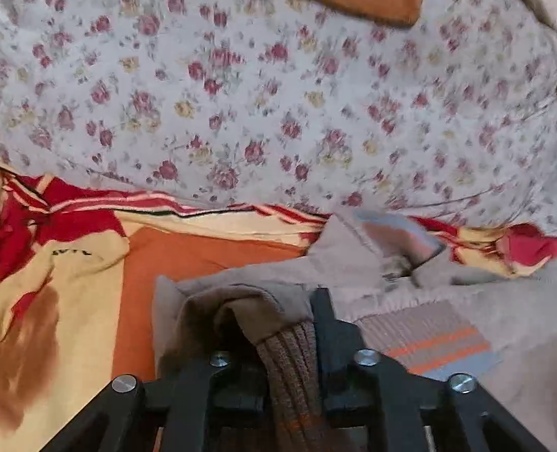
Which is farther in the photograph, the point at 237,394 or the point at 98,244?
the point at 98,244

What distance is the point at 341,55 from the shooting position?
1.319 feet

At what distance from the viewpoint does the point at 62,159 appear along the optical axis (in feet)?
1.102

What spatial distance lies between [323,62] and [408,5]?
17.6 centimetres

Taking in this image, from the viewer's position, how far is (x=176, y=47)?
34.6cm

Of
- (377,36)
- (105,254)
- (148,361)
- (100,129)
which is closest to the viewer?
(148,361)

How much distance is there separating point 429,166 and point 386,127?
102mm

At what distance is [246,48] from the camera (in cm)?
36.5

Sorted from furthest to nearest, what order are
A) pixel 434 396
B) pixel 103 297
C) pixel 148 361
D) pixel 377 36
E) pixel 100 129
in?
pixel 377 36 > pixel 100 129 > pixel 103 297 > pixel 148 361 > pixel 434 396

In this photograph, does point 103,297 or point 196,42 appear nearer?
point 103,297

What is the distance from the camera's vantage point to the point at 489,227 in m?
0.538

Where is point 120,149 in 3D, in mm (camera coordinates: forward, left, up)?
(353, 201, 95)

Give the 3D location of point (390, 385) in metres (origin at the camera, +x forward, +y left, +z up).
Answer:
(0.066, -0.027, -0.040)

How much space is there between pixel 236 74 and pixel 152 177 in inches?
6.75

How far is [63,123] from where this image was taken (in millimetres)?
324

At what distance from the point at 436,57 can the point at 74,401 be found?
2.120ft

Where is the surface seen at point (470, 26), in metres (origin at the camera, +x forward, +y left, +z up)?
(0.402, -0.347, 0.364)

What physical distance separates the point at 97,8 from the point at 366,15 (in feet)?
1.287

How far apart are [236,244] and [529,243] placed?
550 millimetres

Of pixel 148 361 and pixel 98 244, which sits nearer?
pixel 148 361

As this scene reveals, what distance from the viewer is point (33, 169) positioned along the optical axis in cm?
32.6

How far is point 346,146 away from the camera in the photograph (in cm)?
41.9

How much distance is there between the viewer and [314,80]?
399 mm
